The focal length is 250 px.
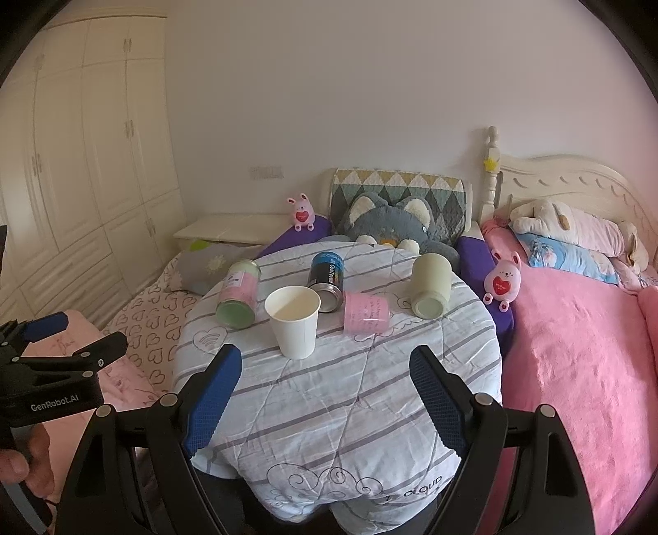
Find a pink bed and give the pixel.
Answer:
(583, 370)

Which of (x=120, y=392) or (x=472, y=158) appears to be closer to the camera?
(x=120, y=392)

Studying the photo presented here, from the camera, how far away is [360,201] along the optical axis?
3.605 ft

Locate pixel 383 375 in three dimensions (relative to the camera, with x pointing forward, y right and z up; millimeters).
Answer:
(311, 77, -122)

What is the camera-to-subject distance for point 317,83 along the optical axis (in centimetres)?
107.2

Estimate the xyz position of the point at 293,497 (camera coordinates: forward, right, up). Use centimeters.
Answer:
(21.3, -3.6, -24.7)

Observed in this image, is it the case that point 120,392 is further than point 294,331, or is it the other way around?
point 120,392

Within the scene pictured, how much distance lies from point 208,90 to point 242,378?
1885 mm

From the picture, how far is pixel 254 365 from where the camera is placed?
338 millimetres

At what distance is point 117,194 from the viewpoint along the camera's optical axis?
4.219ft

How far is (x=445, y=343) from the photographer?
1.128 ft

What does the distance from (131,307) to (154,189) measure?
1.009m

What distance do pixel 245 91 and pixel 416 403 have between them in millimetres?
1754

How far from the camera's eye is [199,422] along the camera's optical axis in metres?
0.068

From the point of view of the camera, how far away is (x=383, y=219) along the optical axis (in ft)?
3.362

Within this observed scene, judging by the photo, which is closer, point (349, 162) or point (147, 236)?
point (349, 162)

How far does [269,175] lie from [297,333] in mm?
1446

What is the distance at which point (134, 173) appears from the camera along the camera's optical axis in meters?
1.377
